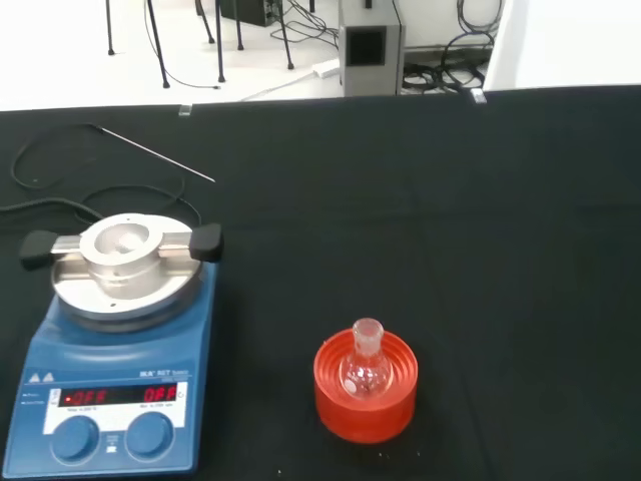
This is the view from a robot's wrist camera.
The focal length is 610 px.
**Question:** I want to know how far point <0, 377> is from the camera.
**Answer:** About 61.0 centimeters.

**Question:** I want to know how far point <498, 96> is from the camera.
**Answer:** About 105.2 centimeters.

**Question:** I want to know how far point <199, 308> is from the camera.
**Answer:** About 59.9 centimeters.

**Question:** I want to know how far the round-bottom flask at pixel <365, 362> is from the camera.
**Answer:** About 53.7 centimeters.

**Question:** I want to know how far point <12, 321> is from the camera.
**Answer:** About 66.7 centimeters.

